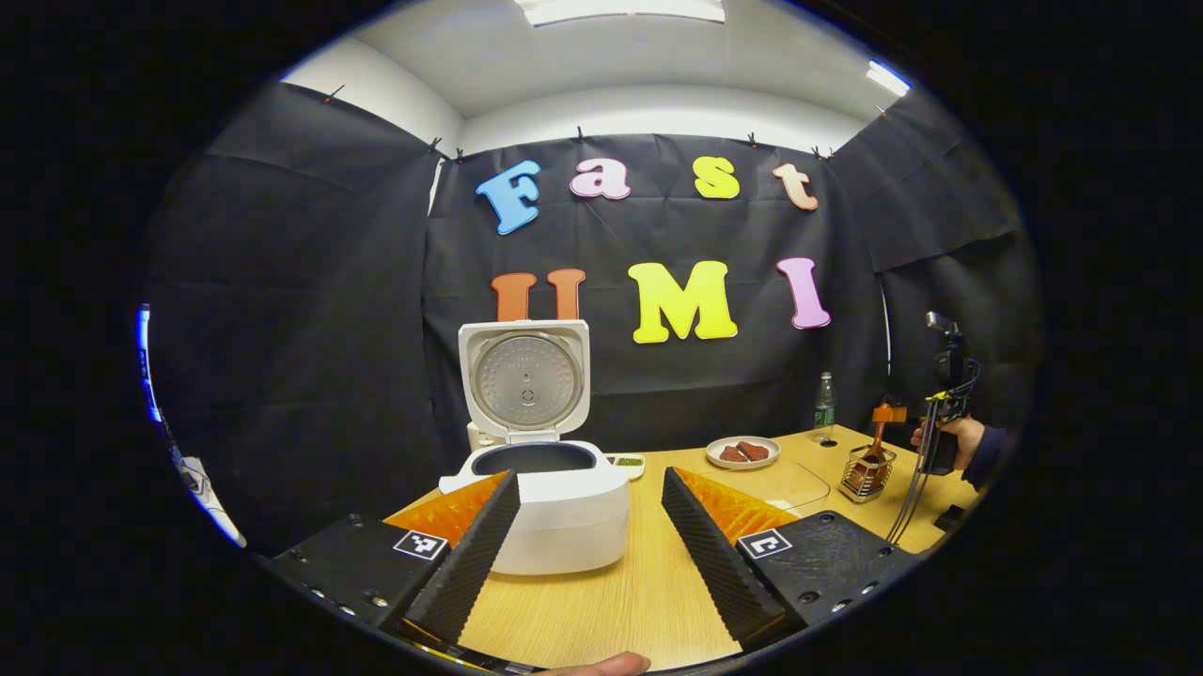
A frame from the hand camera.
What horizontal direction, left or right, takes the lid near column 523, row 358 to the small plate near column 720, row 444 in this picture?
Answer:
Right.
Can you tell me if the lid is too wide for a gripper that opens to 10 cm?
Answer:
Yes.
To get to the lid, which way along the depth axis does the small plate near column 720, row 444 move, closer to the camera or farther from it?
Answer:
Closer.
